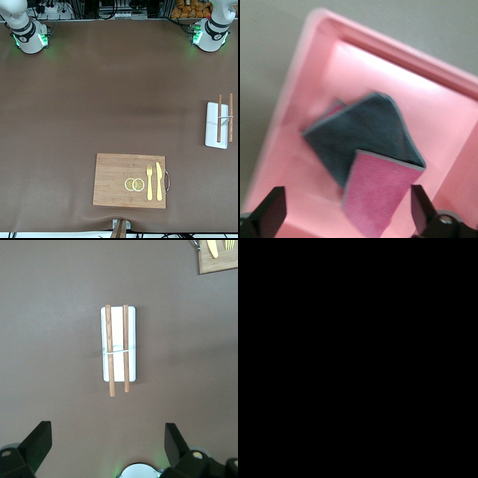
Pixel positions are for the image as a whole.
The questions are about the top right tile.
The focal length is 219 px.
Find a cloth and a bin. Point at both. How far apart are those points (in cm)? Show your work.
Cloth: pixel (368, 159), depth: about 30.2 cm
Bin: pixel (308, 103), depth: about 30.4 cm
Gap across the image: about 11.3 cm
Depth gap = 30.4 - 30.2 = 0.2 cm
Distance = sqrt(gap across the image^2 + depth gap^2) = sqrt(11.3^2 + 0.2^2) = 11.3 cm
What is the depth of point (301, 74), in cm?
22.1
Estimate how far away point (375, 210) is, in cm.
29.8
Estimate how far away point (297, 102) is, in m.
0.256
